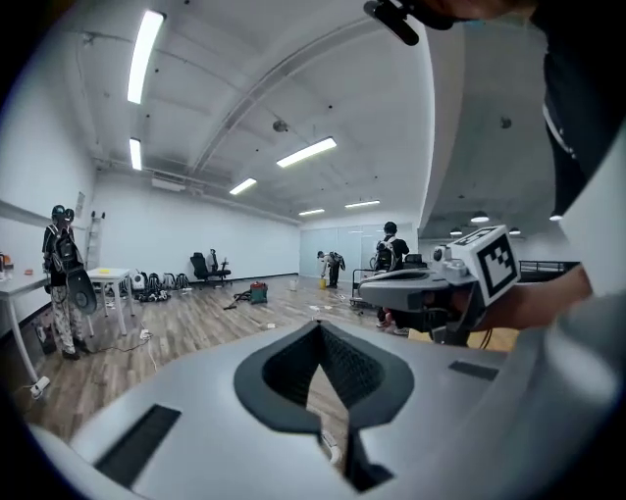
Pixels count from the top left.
[request] nearer the camera? point (339, 137) or point (184, 268)
[reply] point (339, 137)
[request] Please report the distance between the lens and point (210, 173). (Unit: m) Leave out the unit.
[reply] 3.73
[request] If you measured from the camera, how much farther would point (333, 280) be than point (239, 310)? (Unit: m) Leave out the unit.
[reply] 2.29
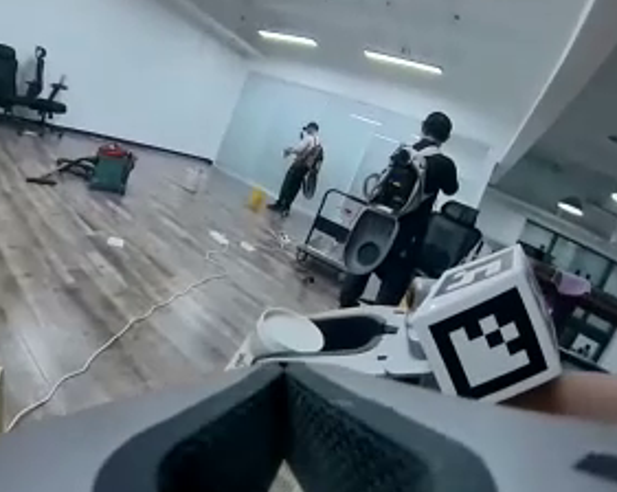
[request] nearer the camera? point (262, 80) or point (543, 117)
[reply] point (543, 117)
[request] Please report the distance between the lens and point (352, 170). (Unit: m) Leave out the unit.
[reply] 5.65
[request] If you measured from the camera, how much farther would point (433, 95) be than point (1, 62)? (Unit: m) Leave out the unit.
[reply] 2.42
